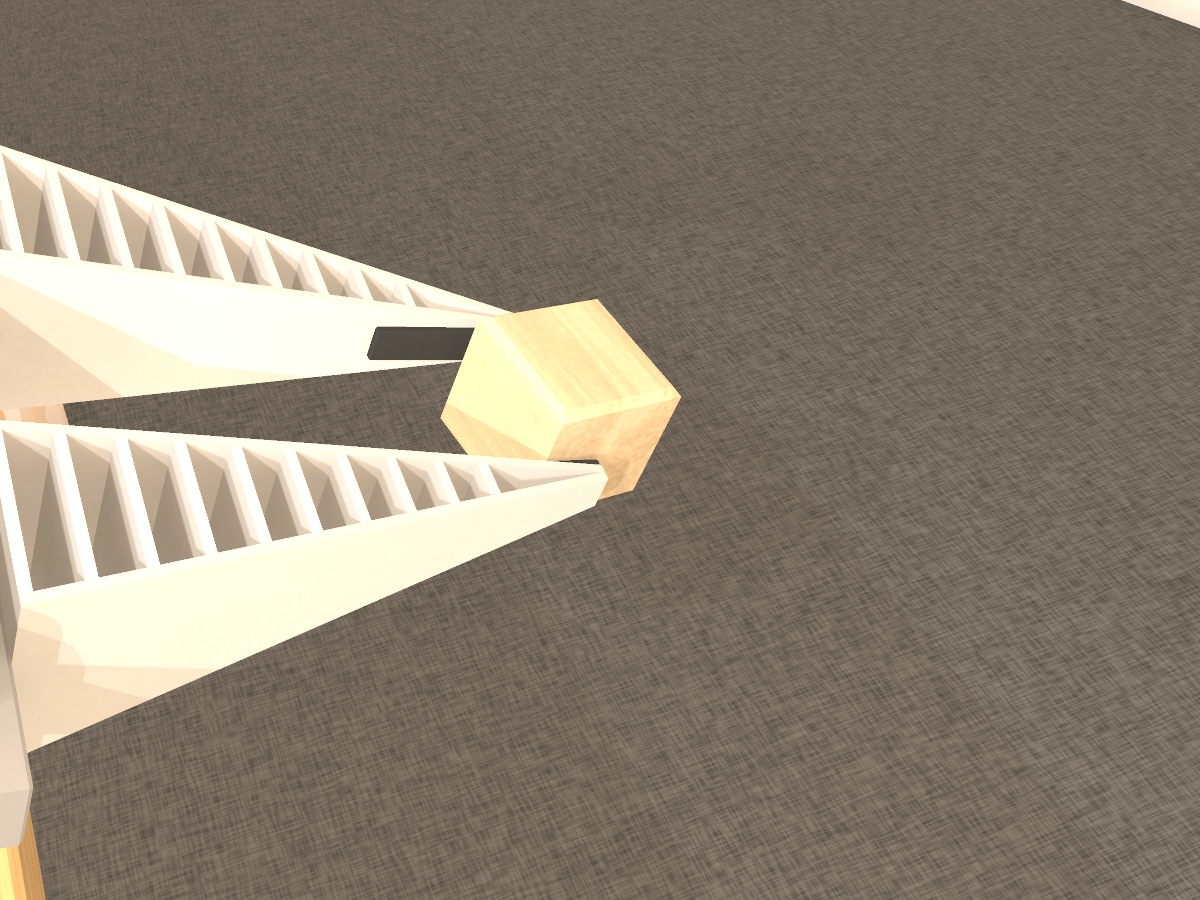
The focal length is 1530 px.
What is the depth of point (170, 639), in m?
0.188
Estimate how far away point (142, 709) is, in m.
1.141
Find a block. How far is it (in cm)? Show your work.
Pixel: (560, 392)
Edges: (466, 351), (664, 427)
Apparent span = √((664 - 466)² + (427 - 351)²) = 212 px
True span ≈ 3.4 cm
Depth = focal length · true span / apparent span = 1530 · 3.4 / 212 = 24.5 cm
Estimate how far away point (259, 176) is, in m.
1.730
